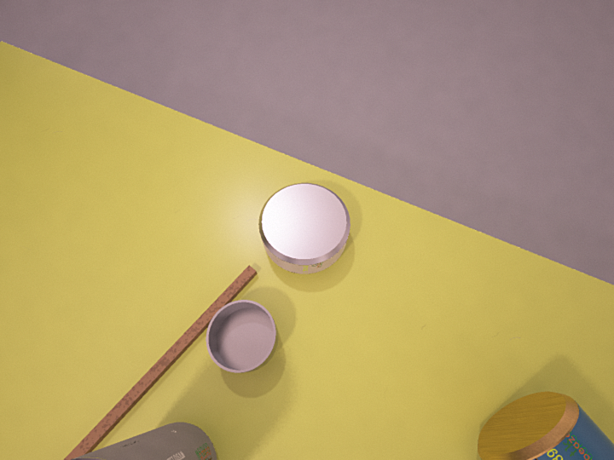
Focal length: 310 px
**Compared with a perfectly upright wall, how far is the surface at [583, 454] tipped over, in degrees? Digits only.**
86

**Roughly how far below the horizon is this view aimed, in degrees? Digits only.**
65

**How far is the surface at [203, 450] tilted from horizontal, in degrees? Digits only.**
90

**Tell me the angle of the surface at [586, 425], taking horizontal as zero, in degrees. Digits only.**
32

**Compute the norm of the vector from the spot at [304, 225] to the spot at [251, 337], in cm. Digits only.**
11

